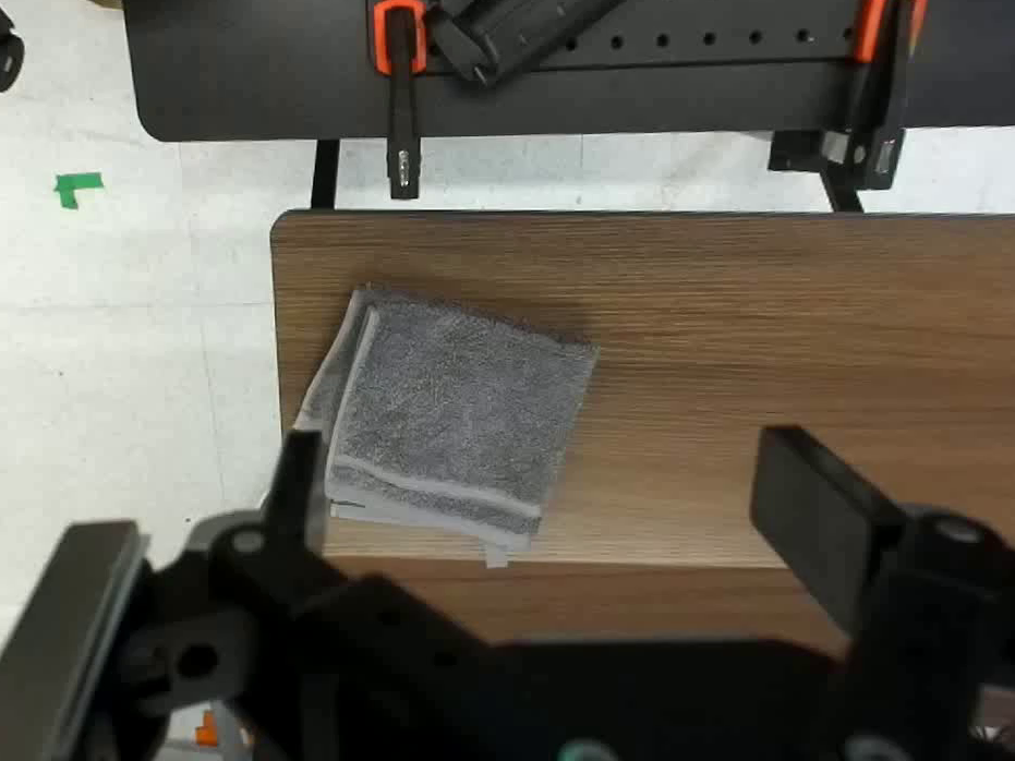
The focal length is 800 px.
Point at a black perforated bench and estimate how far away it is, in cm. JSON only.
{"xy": [256, 75], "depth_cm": 48.2}
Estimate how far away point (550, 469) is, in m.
0.56
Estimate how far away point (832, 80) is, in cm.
46.6
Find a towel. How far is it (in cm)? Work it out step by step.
Position in the image: (464, 402)
Endpoints: (311, 385), (563, 462)
Size in the image = √((563 − 311)² + (462 − 385)²) = 264 px
Physical size ≈ 18.8 cm
Distance from the camera = focal length × physical size / size in the image = 800 × 18.8 / 264 = 57.0 cm
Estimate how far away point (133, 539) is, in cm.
11.3
